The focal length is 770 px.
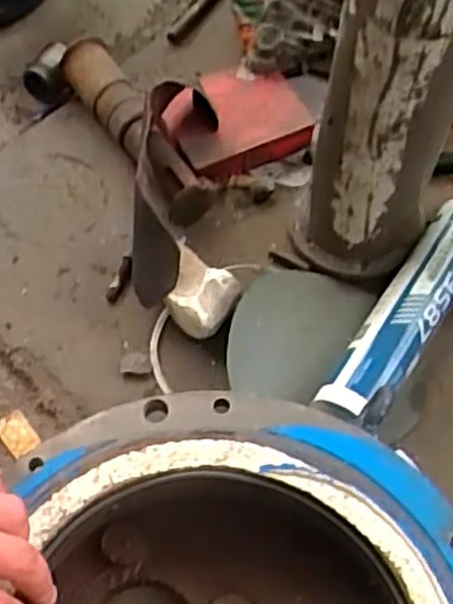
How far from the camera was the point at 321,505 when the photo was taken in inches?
19.17

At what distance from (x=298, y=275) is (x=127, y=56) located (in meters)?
0.318

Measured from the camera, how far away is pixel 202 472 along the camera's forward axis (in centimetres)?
49.9

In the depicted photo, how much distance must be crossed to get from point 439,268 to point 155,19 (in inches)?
16.63

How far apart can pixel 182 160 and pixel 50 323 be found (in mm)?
185

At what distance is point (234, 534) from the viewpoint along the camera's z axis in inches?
21.56

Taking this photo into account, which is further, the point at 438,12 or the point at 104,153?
the point at 104,153

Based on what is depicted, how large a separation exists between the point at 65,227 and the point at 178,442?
0.283m

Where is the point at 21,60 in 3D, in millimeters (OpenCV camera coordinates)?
(-211, -243, 817)

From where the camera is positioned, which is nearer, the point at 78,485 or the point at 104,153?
the point at 78,485

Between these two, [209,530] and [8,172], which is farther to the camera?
[8,172]

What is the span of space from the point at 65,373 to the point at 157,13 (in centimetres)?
42.4

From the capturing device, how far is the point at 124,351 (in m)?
0.645

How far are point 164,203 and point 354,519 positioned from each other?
0.349 metres

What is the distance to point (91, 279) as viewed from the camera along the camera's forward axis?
68.2cm

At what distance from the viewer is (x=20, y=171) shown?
74.1 centimetres

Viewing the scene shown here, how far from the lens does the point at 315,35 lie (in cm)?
77.3

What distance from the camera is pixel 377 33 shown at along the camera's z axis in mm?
506

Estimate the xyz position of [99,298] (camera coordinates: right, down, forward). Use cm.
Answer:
(-11.1, -0.2, 67.6)

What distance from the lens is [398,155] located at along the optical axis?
0.573 metres

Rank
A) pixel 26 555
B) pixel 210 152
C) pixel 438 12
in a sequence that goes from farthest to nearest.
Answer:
pixel 210 152, pixel 438 12, pixel 26 555

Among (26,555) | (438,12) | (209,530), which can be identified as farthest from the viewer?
(209,530)

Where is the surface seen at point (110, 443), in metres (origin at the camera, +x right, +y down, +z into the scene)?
(-0.077, 0.094, 0.504)
